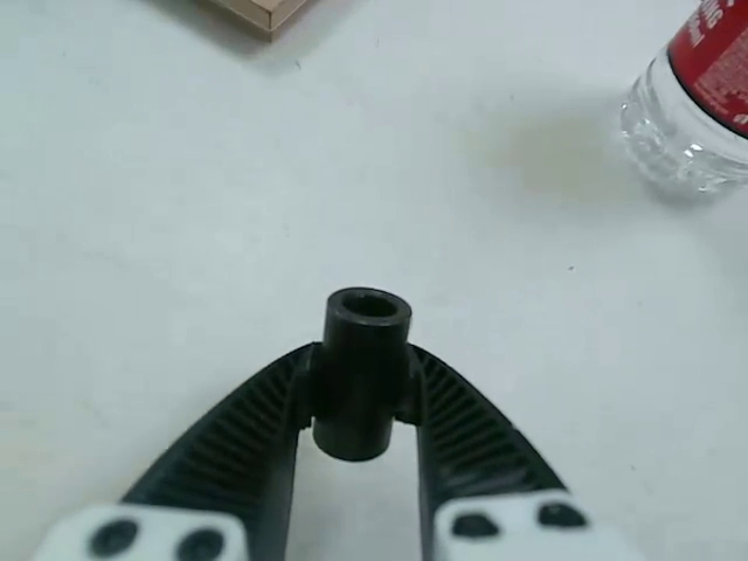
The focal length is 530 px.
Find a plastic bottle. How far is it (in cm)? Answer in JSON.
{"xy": [684, 113], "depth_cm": 21.7}
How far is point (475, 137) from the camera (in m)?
0.229
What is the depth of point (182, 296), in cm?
17.0
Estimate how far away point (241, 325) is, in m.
0.170
